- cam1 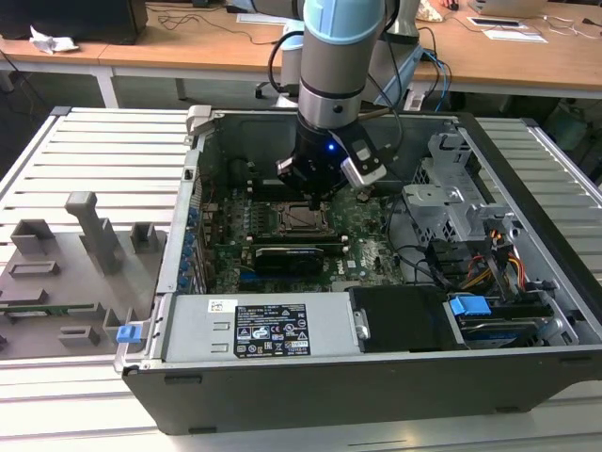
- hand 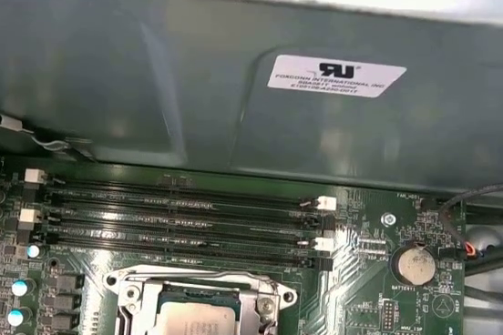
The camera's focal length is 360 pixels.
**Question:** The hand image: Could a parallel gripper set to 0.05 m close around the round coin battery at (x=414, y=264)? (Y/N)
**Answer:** Y

